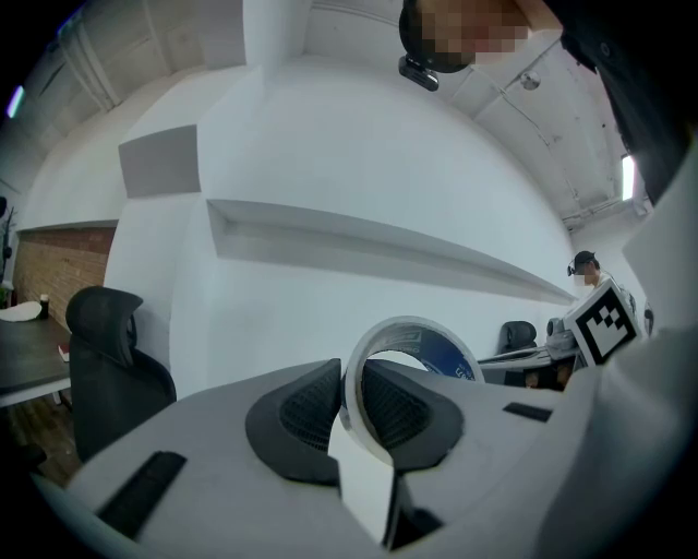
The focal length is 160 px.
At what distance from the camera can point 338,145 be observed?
0.514 m

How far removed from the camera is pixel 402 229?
537 millimetres

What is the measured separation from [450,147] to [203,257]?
1.300 metres

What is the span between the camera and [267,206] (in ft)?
1.452

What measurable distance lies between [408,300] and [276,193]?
24.86 inches

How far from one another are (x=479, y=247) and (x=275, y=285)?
0.864 m

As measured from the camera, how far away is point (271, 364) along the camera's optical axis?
506mm

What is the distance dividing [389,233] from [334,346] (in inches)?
18.15

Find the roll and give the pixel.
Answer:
[406,334]

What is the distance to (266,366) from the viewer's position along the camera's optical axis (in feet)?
1.644

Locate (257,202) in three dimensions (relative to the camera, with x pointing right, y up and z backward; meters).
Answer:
(-0.269, 0.224, -0.420)

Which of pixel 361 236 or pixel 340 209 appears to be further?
pixel 361 236

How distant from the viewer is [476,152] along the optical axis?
0.819m

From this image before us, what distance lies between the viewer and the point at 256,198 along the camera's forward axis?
417 mm

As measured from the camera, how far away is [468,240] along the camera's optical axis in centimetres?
60.6

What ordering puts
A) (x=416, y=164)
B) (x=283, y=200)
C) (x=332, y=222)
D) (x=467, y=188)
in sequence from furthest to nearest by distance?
(x=467, y=188), (x=416, y=164), (x=332, y=222), (x=283, y=200)

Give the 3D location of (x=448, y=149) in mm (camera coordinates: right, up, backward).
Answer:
(563, 741, -710)

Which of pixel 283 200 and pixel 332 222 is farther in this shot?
pixel 332 222
